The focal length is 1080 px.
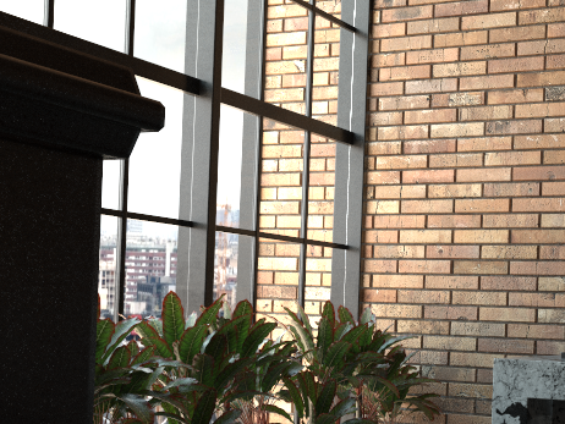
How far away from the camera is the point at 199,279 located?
4.28 m

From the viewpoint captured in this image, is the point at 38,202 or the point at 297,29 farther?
the point at 297,29

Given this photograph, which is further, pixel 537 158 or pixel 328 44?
pixel 328 44

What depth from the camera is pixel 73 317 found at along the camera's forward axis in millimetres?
681

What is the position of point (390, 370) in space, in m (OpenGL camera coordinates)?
(0.46, -0.68, -4.62)

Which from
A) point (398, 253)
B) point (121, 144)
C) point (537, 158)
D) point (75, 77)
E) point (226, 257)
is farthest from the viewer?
point (398, 253)

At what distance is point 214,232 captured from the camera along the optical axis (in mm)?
4315

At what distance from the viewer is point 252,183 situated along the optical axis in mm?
4688

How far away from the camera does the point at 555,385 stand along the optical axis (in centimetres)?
276

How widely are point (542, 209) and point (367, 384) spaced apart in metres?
1.12

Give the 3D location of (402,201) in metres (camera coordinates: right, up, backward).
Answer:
(0.58, 0.05, -5.23)

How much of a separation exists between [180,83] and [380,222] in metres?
1.44

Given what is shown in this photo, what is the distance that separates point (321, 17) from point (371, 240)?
1078 millimetres

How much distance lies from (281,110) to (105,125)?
4196mm

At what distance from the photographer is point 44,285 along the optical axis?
66 cm

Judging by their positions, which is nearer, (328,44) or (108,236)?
(108,236)

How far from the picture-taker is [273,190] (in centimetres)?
482

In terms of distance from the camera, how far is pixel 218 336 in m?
3.63

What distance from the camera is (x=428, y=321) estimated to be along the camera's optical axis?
5.10m

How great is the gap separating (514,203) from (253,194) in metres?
1.20

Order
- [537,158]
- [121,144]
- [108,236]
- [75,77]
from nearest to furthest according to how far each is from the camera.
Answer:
[75,77], [121,144], [108,236], [537,158]

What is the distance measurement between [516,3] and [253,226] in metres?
1.62

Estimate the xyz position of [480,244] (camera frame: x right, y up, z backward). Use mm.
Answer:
(920, -151, -5012)
